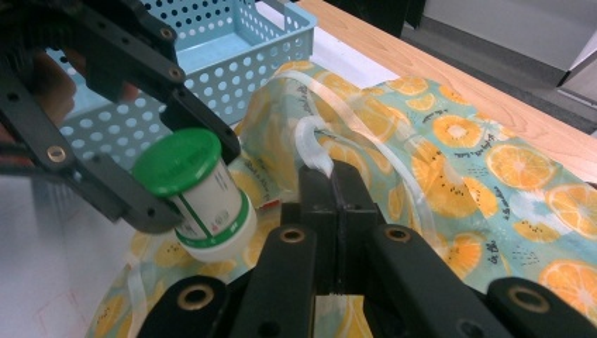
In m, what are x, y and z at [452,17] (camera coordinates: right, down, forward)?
(0.788, -0.770, 1.548)

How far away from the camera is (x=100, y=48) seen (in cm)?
13.0

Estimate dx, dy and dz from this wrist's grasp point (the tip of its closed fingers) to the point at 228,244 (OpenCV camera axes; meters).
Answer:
(-0.039, 0.026, 0.020)

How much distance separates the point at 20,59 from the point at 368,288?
159 mm

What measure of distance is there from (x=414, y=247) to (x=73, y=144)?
285mm

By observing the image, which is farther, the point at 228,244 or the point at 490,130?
the point at 490,130

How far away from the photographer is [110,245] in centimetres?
25.4

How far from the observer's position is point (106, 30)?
0.419ft

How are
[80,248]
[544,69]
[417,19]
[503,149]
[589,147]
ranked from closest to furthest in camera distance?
[80,248], [503,149], [589,147], [544,69], [417,19]

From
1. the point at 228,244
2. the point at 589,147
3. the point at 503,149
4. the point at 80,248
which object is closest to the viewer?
the point at 228,244

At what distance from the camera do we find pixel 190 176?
0.385 ft

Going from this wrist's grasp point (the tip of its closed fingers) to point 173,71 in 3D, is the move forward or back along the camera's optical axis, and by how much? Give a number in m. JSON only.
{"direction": "forward", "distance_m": 0.026}

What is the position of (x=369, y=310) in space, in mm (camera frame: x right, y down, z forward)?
(18, 35, 75)

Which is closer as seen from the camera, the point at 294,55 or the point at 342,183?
the point at 342,183

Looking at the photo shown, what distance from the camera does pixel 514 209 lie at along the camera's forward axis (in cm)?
24.9

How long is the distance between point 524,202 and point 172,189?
273 mm

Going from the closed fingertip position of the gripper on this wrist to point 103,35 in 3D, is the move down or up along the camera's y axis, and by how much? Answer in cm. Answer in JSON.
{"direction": "up", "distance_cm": 6.1}

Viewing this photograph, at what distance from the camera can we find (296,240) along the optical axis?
0.228 ft

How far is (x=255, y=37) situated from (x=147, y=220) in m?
0.380

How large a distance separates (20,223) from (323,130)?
0.294 metres

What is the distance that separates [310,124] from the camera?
142 millimetres

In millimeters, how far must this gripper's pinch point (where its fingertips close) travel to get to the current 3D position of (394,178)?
58

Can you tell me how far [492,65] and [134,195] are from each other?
68.93 inches

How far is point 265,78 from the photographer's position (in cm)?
31.7

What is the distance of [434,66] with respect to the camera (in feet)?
1.392

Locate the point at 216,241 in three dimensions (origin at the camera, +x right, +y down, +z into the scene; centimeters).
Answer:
(-3.7, 3.3, 13.8)

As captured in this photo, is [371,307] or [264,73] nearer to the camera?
[371,307]
